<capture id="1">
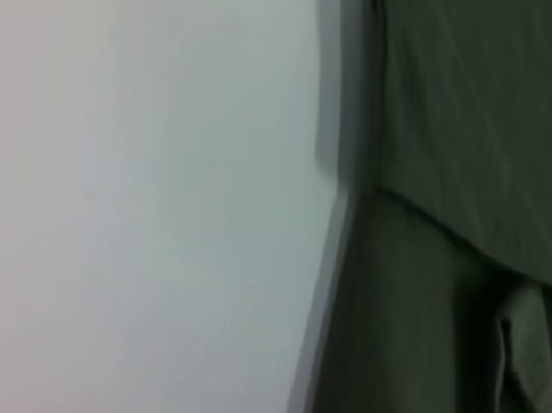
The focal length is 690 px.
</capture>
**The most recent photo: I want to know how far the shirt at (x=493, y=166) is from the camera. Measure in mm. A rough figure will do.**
268

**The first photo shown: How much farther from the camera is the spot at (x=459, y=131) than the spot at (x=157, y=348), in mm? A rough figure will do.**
85

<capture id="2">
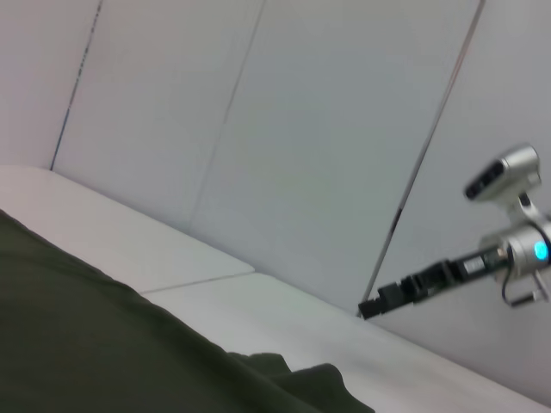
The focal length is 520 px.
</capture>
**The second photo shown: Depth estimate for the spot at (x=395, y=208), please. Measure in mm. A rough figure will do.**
838

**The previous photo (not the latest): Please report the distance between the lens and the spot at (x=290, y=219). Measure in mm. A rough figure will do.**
213

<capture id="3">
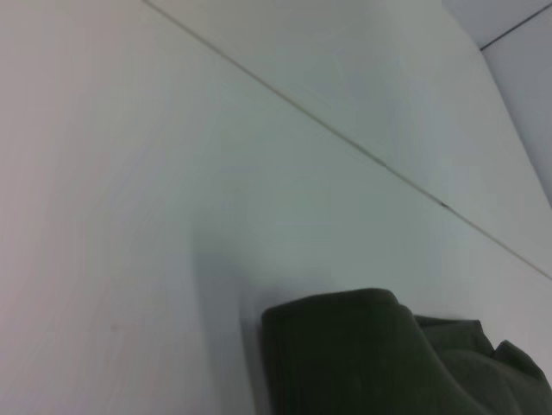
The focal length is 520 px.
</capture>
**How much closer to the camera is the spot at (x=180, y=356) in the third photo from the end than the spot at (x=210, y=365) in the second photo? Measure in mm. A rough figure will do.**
321

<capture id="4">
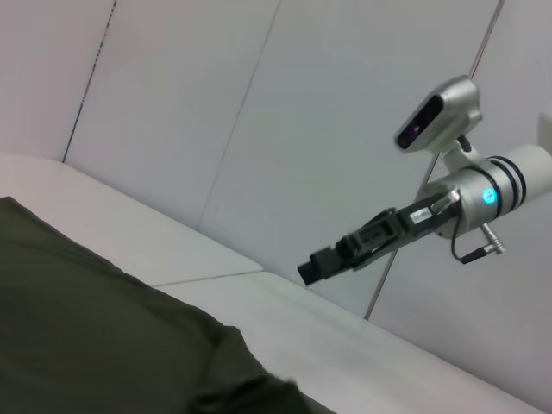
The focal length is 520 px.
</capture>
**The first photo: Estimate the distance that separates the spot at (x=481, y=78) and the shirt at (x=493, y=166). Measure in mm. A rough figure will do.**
54

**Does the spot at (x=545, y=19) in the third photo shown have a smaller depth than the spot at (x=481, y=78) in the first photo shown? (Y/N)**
N.

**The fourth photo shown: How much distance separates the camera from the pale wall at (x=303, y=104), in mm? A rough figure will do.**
901

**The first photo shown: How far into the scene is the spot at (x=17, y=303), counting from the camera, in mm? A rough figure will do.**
153

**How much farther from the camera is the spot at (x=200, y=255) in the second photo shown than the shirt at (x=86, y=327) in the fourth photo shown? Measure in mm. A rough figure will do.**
416

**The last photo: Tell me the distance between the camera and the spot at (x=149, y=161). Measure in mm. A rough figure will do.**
1028

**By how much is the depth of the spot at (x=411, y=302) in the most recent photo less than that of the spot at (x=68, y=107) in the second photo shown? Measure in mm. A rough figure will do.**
236

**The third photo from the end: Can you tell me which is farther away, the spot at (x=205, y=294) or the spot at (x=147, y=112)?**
spot at (x=147, y=112)

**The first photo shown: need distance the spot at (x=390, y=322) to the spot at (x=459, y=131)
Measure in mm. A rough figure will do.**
81

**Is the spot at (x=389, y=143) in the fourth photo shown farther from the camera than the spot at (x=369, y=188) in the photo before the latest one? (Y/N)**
Y.

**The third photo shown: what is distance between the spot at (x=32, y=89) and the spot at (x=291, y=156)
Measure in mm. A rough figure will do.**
156

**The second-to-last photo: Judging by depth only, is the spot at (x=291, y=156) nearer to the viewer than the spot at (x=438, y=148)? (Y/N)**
Y.

